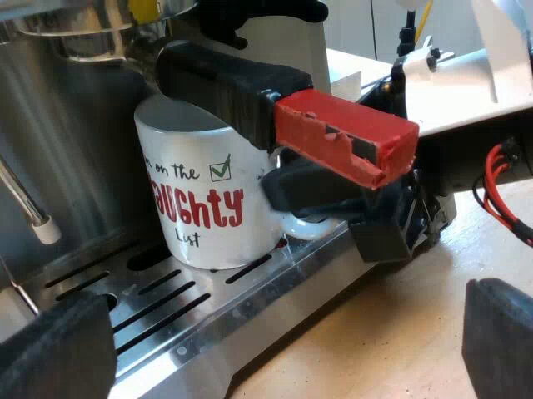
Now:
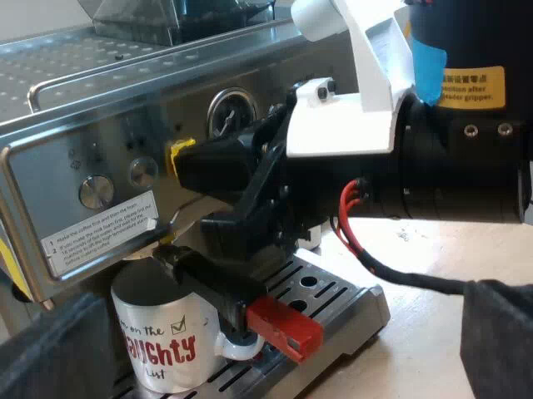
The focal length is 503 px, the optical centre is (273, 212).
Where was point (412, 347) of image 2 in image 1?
[484, 252]
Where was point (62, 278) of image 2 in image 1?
out of view
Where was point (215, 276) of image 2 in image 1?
[224, 65]
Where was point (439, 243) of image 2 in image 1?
hidden
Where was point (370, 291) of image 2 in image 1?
hidden
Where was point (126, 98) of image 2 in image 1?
out of view
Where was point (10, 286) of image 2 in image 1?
out of view
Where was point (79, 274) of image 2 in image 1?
out of view
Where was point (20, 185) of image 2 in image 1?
out of view
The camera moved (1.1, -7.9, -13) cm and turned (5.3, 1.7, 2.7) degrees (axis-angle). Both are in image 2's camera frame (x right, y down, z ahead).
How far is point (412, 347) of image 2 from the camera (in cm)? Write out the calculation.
Match in image 1: (484, 252)
Lens distortion: small
With the camera's turn undone = (484, 252) rotated by (-5.3, -1.7, -2.7) degrees = (472, 289)
Parallax in x = 472 - 412 = 60 px
Pixels from centre = 472 - 273 = 199 px
Depth = (focal length * move right - pixels from centre * move ahead) / parallax = (503 * 1.1 - 199 * (-13)) / 60 = (553.3 - (-2587)) / 60 = 3140.3 / 60 = 52.3 cm
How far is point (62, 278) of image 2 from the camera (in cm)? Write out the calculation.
Match in image 1: out of view, so can't triangulate
Estimated depth: about 28.7 cm
